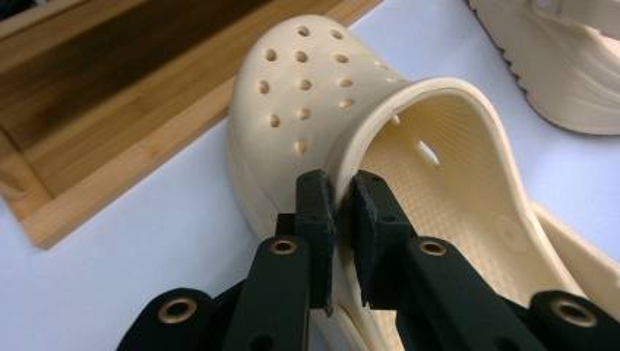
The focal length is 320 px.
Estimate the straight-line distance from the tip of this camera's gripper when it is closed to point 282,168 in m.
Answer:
0.048

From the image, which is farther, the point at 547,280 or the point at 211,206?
the point at 211,206

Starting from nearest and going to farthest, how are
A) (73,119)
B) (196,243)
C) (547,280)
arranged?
(547,280) → (196,243) → (73,119)

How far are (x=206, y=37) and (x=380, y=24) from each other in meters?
0.154

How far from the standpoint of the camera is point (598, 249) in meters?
0.182

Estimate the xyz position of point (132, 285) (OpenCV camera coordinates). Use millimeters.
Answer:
(-98, 61, 173)

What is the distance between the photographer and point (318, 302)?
80 mm

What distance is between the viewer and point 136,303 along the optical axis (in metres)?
0.169

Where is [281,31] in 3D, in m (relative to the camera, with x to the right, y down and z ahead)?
(-0.017, -0.083, 0.182)

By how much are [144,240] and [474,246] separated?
0.188m

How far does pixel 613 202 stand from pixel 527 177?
5.1cm

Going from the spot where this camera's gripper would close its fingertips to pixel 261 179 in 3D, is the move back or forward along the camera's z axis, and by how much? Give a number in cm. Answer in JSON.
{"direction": "forward", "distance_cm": 4.4}

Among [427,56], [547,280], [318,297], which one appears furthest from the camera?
[427,56]

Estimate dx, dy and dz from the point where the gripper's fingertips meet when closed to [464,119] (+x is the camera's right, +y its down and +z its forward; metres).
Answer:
(0.063, -0.034, 0.035)

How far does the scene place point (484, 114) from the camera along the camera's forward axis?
5.30 inches

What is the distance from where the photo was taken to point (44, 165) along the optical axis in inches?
8.08

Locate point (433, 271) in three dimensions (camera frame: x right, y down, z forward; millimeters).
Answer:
(25, 19, 64)

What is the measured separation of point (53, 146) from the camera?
0.214 meters

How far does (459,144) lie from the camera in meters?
0.165

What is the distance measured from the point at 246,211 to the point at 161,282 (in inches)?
2.37

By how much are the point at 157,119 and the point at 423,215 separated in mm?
191

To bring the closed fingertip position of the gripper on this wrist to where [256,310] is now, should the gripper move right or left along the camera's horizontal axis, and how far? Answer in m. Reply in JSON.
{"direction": "left", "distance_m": 0.019}

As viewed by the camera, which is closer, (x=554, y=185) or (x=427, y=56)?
(x=554, y=185)

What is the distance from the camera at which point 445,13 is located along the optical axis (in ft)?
0.957

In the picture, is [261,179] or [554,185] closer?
[261,179]

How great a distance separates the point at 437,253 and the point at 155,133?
0.201 metres

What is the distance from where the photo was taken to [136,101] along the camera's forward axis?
9.25 inches
